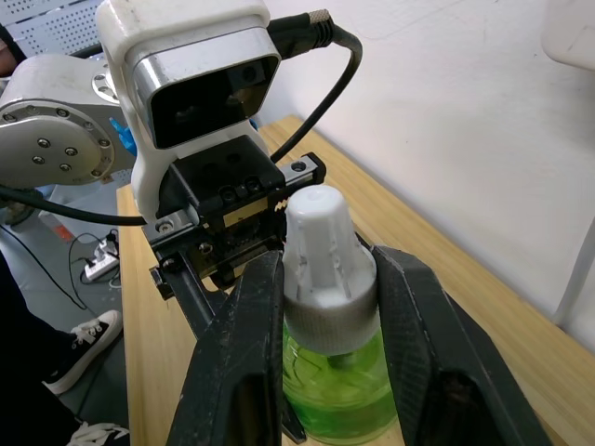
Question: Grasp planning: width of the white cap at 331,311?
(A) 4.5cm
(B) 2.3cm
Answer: B

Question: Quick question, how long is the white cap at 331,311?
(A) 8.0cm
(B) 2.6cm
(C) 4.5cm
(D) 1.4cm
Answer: C

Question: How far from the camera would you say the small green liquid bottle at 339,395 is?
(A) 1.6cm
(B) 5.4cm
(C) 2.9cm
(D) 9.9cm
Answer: D

